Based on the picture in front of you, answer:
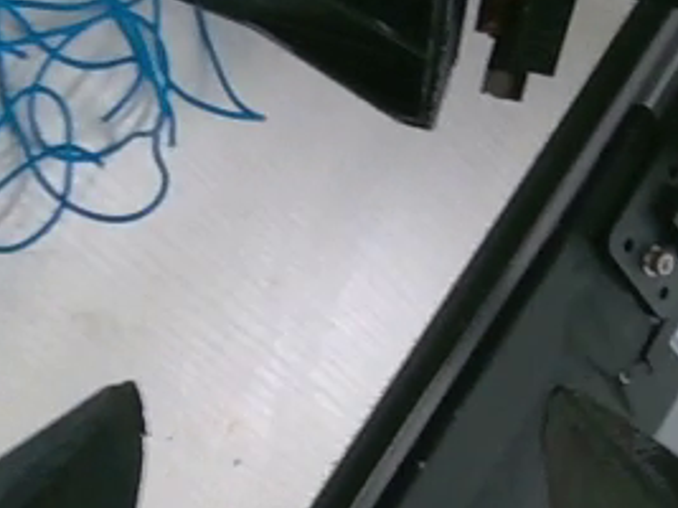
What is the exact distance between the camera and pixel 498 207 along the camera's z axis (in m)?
0.388

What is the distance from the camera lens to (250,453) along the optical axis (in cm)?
34.2

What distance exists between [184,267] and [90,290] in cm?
3.1

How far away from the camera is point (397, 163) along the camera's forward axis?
1.157ft

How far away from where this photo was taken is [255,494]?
0.347 m

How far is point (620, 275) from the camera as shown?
1.436 feet

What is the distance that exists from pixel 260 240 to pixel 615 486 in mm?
226

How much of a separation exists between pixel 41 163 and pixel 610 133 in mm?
245

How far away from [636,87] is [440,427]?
0.545 ft

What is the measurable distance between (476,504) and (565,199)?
0.435 feet

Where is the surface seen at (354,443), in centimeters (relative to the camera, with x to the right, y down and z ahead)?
(0.6, 7.1, 37.2)

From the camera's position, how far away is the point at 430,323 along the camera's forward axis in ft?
1.255

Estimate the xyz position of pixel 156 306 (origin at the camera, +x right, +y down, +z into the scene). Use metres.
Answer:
(-0.056, 0.016, 0.307)

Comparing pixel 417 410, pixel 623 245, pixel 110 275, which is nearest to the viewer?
pixel 110 275

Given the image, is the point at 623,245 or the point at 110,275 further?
the point at 623,245

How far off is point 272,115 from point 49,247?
0.268 ft

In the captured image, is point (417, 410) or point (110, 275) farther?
point (417, 410)

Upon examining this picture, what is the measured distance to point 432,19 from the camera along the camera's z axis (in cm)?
21.4

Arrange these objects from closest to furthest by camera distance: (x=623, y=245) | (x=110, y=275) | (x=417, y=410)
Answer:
(x=110, y=275) < (x=417, y=410) < (x=623, y=245)

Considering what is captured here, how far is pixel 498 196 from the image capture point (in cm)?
38.7

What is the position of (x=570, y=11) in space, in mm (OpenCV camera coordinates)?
(47, -49, 205)

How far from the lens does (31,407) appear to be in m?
0.290
